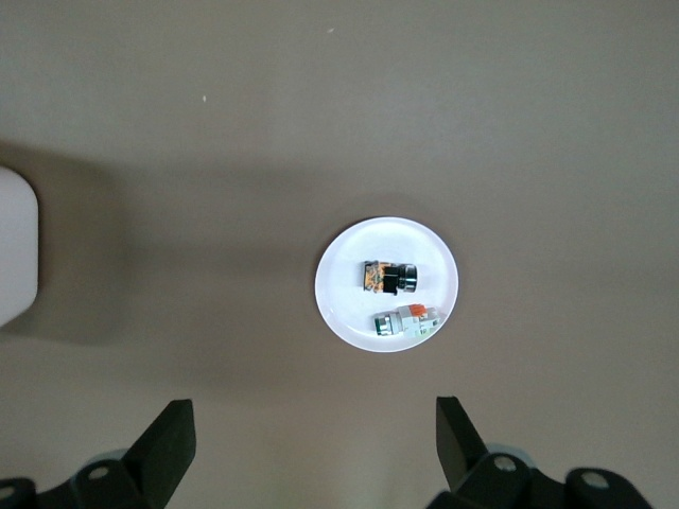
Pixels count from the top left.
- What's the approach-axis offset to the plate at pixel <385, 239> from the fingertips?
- 36.7 cm along the approach axis.
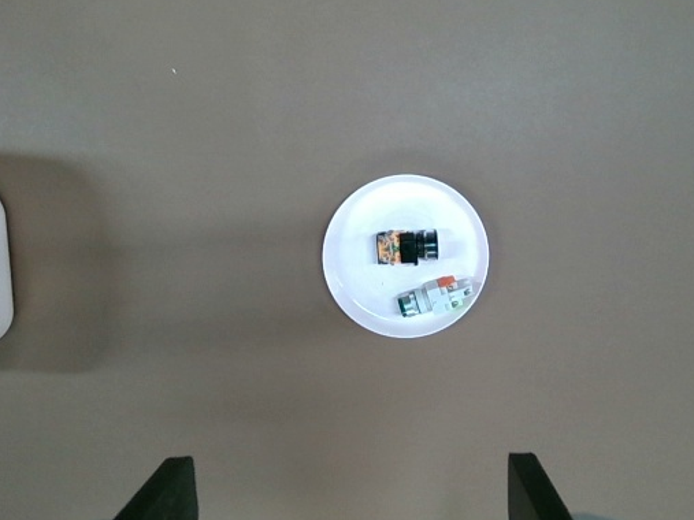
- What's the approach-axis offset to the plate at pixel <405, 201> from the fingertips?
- 43.6 cm along the approach axis.
